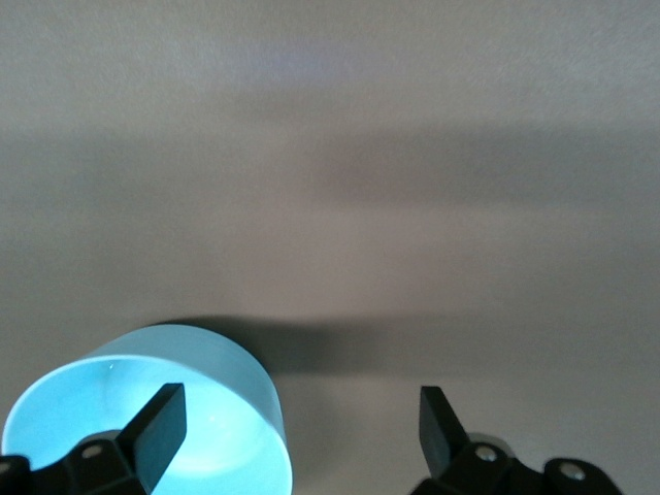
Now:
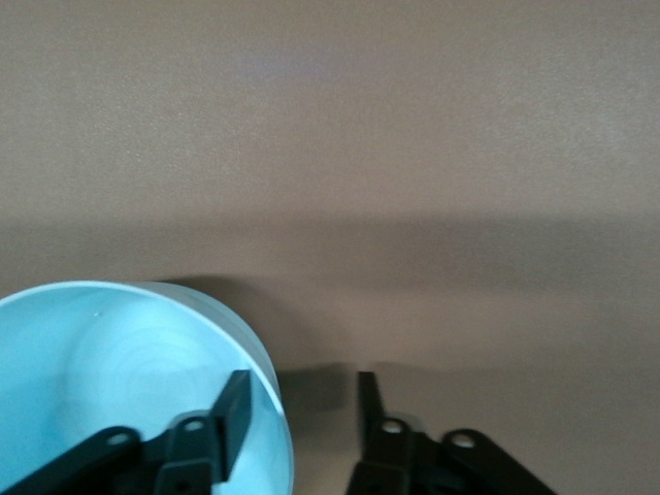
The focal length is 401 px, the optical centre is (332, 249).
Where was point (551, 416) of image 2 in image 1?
[501, 420]
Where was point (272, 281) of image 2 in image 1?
[273, 321]
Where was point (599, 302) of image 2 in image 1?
[547, 336]
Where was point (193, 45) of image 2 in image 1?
[194, 126]
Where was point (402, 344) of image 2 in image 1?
[381, 368]
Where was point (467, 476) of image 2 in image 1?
on the gripper
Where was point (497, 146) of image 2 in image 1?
[467, 213]
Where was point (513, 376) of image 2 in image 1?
[471, 392]
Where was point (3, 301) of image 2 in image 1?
[62, 368]
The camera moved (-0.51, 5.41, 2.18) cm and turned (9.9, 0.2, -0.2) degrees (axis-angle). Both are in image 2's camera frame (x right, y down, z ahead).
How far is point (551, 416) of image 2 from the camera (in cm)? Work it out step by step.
Match in image 1: (501, 420)
Lens distortion: small
Without the rotation = (501, 420) rotated by (-9.9, -0.2, 0.2) degrees = (515, 510)
Shift in y = 510 - 416 = 94 px
Pixels from centre = 510 - 249 = 261 px
Depth = (focal length × move down - pixels from centre × move ahead) / shift = (401 × 5.41 - 261 × 2.18) / 94 = (2169.41 - 568.98) / 94 = 1600.43 / 94 = 17.0 cm
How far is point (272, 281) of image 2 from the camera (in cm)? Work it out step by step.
Match in image 1: (273, 321)
Lens distortion: small
Without the rotation = (273, 321) rotated by (-9.9, -0.2, 0.2) degrees = (268, 395)
Shift in y = 395 - 281 = 114 px
Pixels from centre = 395 - 249 = 146 px
Depth = (focal length × move down - pixels from centre × move ahead) / shift = (401 × 5.41 - 146 × 2.18) / 114 = (2169.41 - 318.28) / 114 = 1851.13 / 114 = 16.2 cm
